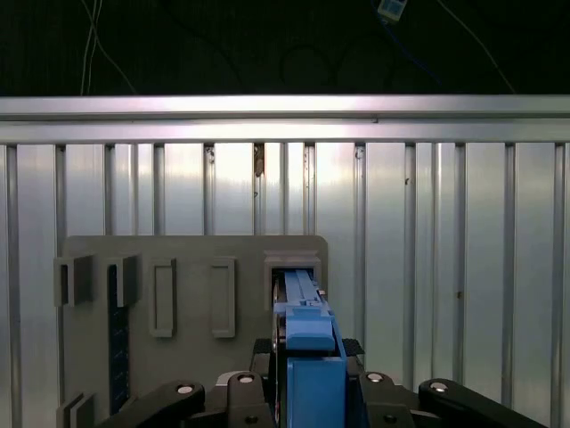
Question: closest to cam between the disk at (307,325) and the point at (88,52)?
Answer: The disk at (307,325)

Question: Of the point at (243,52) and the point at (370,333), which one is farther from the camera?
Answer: The point at (243,52)

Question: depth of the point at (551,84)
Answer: 109.7 cm

